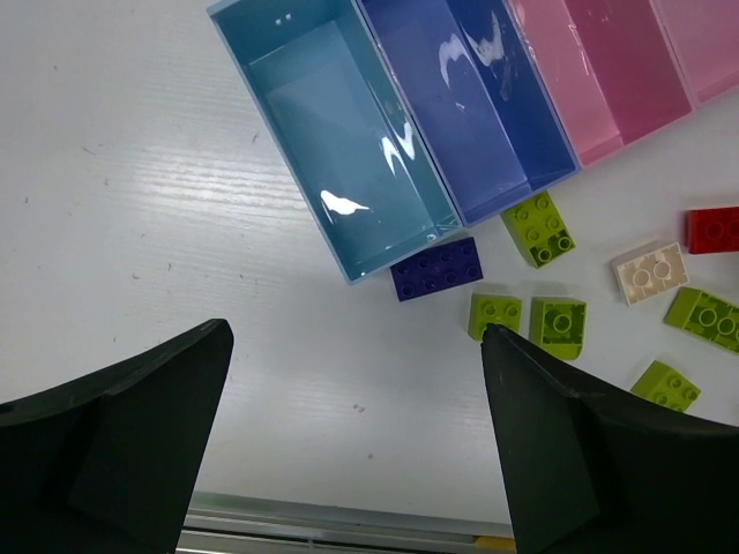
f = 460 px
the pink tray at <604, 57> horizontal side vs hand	right
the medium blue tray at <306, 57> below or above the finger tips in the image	above
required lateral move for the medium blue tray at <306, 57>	left
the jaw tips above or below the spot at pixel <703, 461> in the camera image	above
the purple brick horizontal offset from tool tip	right 6.0 cm
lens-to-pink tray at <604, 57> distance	30.0 cm
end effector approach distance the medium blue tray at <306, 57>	23.2 cm
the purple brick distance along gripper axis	13.2 cm
